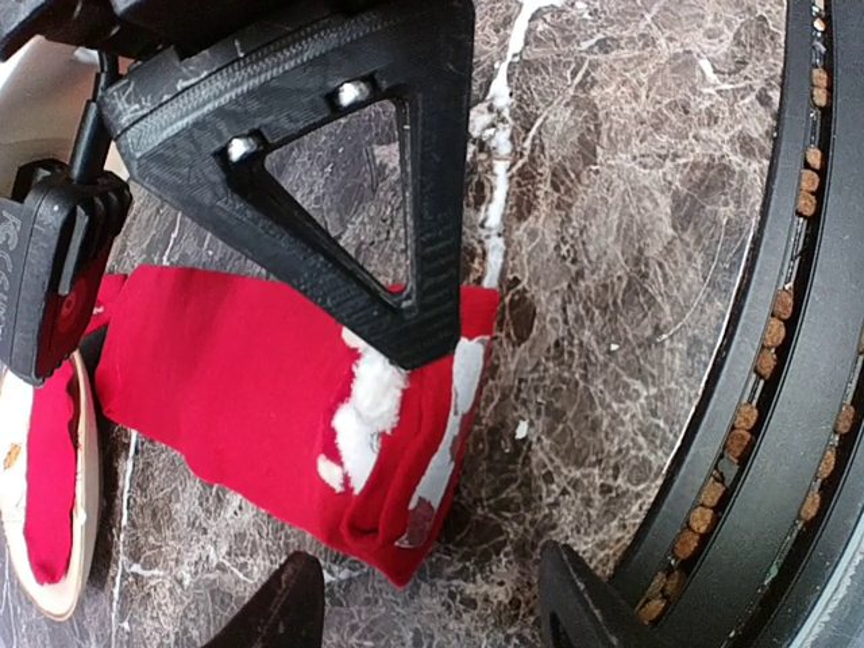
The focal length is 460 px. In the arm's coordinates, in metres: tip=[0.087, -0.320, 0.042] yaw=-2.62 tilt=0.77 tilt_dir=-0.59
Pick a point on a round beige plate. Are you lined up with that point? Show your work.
Round beige plate: pixel (61, 604)
Where the gripper would land if lowered vertically: (479, 535)
Offset right in the picture: about -0.242 m
Offset up in the picture: about -0.081 m
Picture right, in the arm's axes = (cos(yaw), sin(yaw)) = (cos(-2.62), sin(-2.62)) = (-0.867, -0.498)
Picture up, in the arm's axes = (-sin(yaw), cos(yaw)) = (0.498, -0.867)
Move = offset right * picture right + offset up * picture up = -0.242 * (-0.867, -0.498) + (-0.081) * (0.498, -0.867) = (0.169, 0.191) m
Goal = tip + move = (0.087, -0.320) + (0.169, 0.191) = (0.256, -0.129) m
Length of the move = sqrt(0.169^2 + 0.191^2) = 0.255 m
Lined up (within 0.02 m)? 0.255 >= 0.02, so no
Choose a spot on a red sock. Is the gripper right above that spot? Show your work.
Red sock: pixel (223, 367)
Where the gripper would land if lowered vertically: (479, 535)
Offset right in the picture: about -0.100 m
Offset up in the picture: about 0.056 m
Picture right, in the arm's axes = (cos(yaw), sin(yaw)) = (cos(-2.62), sin(-2.62)) = (-0.867, -0.498)
Picture up, in the arm's axes = (-sin(yaw), cos(yaw)) = (0.498, -0.867)
Move = offset right * picture right + offset up * picture up = -0.100 * (-0.867, -0.498) + 0.056 * (0.498, -0.867) = (0.115, 0.001) m
Goal = tip + move = (0.087, -0.320) + (0.115, 0.001) = (0.202, -0.319) m
Length of the move = sqrt(0.115^2 + 0.001^2) = 0.115 m
Lined up (within 0.02 m)? 0.115 >= 0.02, so no
